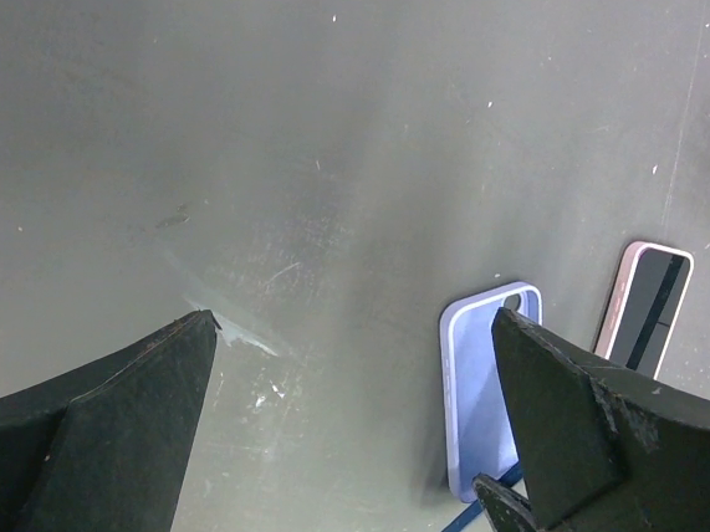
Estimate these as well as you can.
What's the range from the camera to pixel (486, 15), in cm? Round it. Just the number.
26
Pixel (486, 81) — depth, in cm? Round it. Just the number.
27
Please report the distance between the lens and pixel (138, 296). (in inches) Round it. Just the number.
9
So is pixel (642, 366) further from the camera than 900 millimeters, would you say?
Nope.
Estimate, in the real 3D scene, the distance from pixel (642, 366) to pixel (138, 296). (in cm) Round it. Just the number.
38
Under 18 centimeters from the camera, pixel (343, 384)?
Nope.
